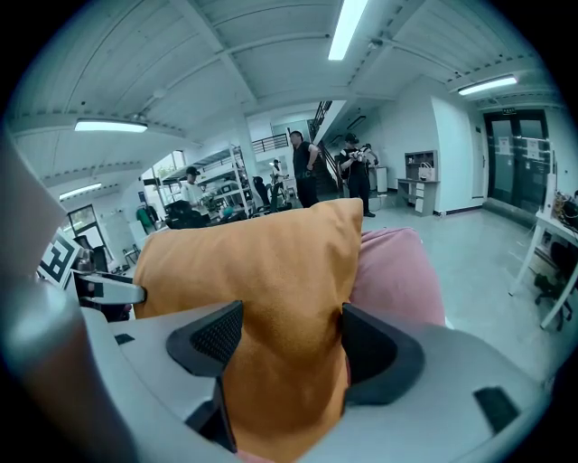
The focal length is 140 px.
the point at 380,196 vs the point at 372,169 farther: The point at 372,169
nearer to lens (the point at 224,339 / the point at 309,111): The point at 224,339
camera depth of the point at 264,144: 6.67 m
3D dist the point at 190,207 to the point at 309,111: 8.34 m
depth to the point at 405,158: 2.39 m
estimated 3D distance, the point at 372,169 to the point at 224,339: 4.92 m
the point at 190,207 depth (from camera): 1.17 m
